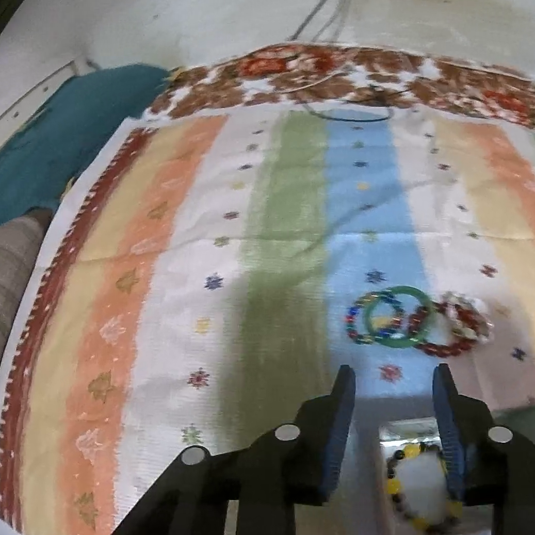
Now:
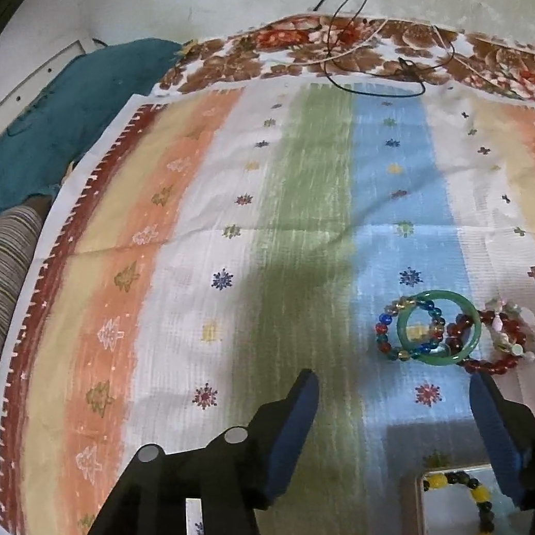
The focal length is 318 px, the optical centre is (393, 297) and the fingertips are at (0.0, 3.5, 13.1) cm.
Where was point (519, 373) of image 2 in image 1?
[473, 355]
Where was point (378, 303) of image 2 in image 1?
[348, 299]
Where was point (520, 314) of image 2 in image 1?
[473, 305]
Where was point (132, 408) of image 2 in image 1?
[132, 393]
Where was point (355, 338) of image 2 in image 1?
[328, 328]
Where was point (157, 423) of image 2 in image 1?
[155, 404]
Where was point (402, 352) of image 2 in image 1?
[367, 337]
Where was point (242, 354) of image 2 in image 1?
[231, 343]
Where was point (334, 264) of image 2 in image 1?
[309, 268]
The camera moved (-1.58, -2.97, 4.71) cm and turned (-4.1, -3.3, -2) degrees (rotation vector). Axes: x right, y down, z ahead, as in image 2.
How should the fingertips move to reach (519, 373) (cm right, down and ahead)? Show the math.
Match in image 1: (473, 355)
Lens distortion: too large to triangulate
Estimated depth ≈ 27.3 cm
Right of the camera ≈ 11.7 cm
Down from the camera ≈ 7.0 cm
Offset = (right, down, depth) − fingertips = (11.7, 7.0, 27.3) − (0.0, 3.5, 13.1) = (11.7, 3.5, 14.2) cm
Between the fingers? no
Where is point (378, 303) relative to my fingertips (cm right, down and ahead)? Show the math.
Match in image 1: (348, 299)
Lens distortion: small
With the camera's turn undone = (348, 299) rotated by (4.1, 3.3, 2) degrees = (367, 275)
Parallax in y = 275 − 303 = -28 px
Pixels from centre = 275 − 297 = -22 px
Depth = (focal length × move down − pixels from centre × move ahead) ÷ parallax = (318 × (-2.97) − (-22) × 4.71) ÷ (-28) = (-944.46 − (-103.62)) ÷ (-28) = -840.84 ÷ (-28) = 30.0 cm
Right of the camera = (x − centre x) × depth ÷ focal length = (378 − 393) × 30.0 ÷ 318 = -1.4 cm
Down from the camera = (y − centre y) × depth ÷ focal length = (303 − 297) × 30.0 ÷ 318 = 0.6 cm
Offset = (right, down, depth) − fingertips = (-1.4, 0.6, 30.0) − (0.0, 3.5, 13.1) = (-1.4, -2.9, 16.9) cm
Between the fingers? no
